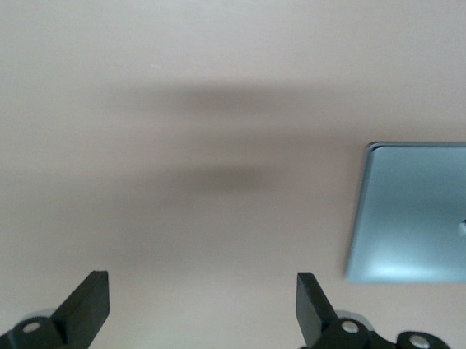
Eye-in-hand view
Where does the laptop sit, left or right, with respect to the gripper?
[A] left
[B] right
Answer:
[B]
